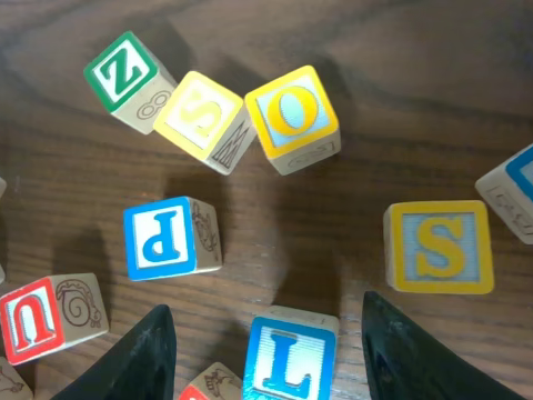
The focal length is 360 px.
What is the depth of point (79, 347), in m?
0.178
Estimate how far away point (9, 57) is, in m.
0.221
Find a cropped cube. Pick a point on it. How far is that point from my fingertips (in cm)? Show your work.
Where the fingertips would meet: pixel (256, 330), depth: about 9.5 cm
Cropped cube: pixel (436, 235), depth: about 11.9 cm
Ahead = object depth - fingertip depth = 11.9 - 9.5 = 2.4 cm
Right of the fingertips: about 6.0 cm
Down from the fingertips: about -2.3 cm
Straight-line distance = sqrt(ahead^2 + right^2 + down^2) = sqrt(2.4^2 + 6.0^2 + (-2.3)^2) = 6.9 cm
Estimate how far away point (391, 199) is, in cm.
15.2
